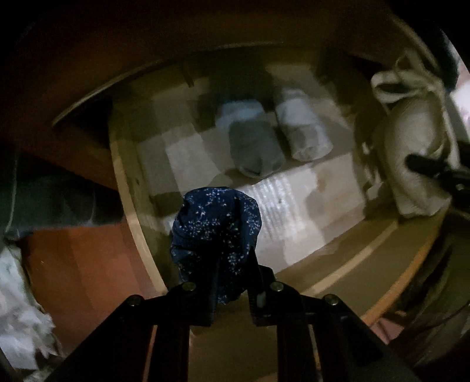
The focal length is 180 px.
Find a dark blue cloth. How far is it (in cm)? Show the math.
Location: (217, 220)
Edge pixels: (172, 232), (248, 251)
Apparent size = sqrt((248 - 172)^2 + (251 - 232)^2) = 78 px
Real size: about 5.4 cm
Distance = focal length * real size / apparent size = 180 * 5.4 / 78 = 12.5 cm
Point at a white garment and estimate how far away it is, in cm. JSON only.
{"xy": [304, 132], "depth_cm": 19.1}
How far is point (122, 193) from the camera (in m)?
0.145
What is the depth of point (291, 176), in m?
0.223
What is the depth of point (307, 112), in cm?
19.5
